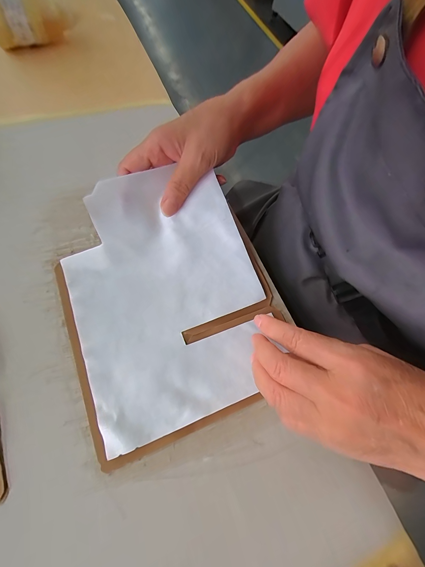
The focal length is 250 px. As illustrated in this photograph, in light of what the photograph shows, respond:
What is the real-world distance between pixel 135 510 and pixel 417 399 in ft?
0.68

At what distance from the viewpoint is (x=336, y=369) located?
0.16 meters

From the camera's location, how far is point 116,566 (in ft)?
0.56

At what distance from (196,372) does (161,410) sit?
0.136ft

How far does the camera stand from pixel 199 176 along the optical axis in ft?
0.81

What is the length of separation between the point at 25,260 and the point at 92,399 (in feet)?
0.50

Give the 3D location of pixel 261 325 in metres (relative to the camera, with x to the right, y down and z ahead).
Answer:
(0.042, 0.036, 0.215)

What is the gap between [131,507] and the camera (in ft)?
0.60

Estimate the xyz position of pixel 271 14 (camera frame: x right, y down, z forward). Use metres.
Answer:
(0.476, -2.161, 2.017)

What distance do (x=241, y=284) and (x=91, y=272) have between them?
151 mm

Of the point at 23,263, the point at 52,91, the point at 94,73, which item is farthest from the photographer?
the point at 94,73

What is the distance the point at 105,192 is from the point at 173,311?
12.7 centimetres

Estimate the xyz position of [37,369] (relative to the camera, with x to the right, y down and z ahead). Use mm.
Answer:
(-149, 73, 213)

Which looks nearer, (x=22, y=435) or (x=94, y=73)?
(x=22, y=435)

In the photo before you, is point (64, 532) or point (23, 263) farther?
point (23, 263)

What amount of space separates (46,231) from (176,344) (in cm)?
18.4

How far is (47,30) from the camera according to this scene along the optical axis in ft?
1.32

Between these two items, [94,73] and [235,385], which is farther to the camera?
[94,73]

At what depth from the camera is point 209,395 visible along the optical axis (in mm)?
220

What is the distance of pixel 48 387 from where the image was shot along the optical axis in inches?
8.24

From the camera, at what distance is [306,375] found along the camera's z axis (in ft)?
0.55

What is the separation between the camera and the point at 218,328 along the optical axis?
24.6 cm

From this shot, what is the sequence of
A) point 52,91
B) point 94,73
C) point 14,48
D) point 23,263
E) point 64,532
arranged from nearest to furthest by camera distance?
1. point 64,532
2. point 23,263
3. point 14,48
4. point 52,91
5. point 94,73
